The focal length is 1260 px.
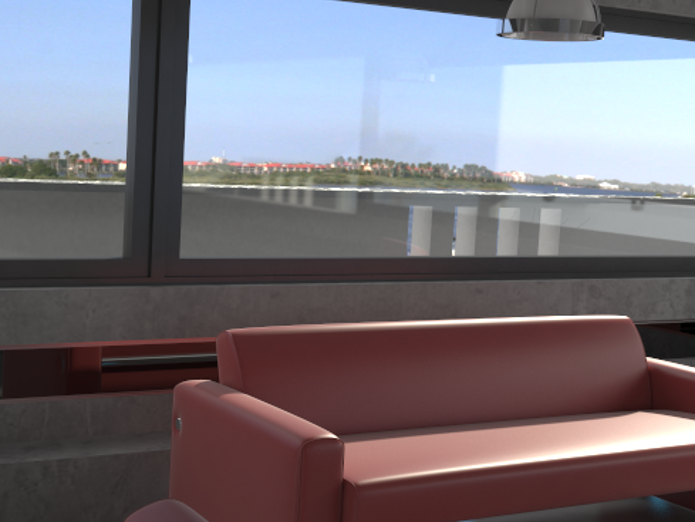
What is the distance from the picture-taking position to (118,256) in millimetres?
5682

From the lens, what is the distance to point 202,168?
586 cm

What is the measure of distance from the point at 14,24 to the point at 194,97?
0.90 metres

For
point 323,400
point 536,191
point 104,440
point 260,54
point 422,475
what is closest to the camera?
point 422,475

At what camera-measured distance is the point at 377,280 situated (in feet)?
21.0

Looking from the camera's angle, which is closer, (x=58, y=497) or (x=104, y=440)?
(x=58, y=497)

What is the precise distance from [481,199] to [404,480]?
2.67 m

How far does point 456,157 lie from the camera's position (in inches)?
262

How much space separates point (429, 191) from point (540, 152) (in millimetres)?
768

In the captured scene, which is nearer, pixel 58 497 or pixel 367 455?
pixel 367 455

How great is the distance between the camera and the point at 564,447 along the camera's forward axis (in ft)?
16.3

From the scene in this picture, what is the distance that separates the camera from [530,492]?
470 centimetres

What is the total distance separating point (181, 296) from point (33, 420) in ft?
2.84

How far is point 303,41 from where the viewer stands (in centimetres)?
609

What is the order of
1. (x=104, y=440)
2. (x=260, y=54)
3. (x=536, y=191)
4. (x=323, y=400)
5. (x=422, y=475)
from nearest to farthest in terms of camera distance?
(x=422, y=475), (x=323, y=400), (x=104, y=440), (x=260, y=54), (x=536, y=191)

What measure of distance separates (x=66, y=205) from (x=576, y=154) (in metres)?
3.00

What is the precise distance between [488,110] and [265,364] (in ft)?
7.72

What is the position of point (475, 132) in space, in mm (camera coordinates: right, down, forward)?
(671, -674, 6714)

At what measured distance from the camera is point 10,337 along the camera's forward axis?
529cm

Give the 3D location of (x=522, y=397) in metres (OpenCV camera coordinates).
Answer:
(0.78, 0.61, 5.70)

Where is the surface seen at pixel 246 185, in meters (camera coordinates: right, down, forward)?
(-0.48, -0.36, 6.00)

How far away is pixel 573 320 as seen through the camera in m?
6.04

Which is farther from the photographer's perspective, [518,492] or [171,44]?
[171,44]
